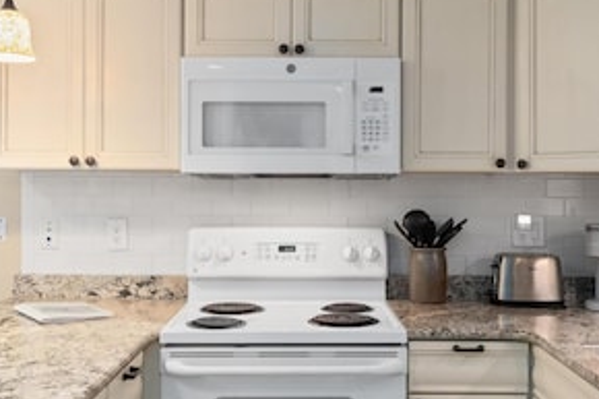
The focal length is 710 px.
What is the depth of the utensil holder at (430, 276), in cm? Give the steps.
Edges: (427, 248), (427, 304)
Actual size ~ 22.0 cm
Apparent size = 304 - 248 = 56 px
Distance = focal length * actual size / apparent size = 710 * 22.0 / 56 = 278.9 cm
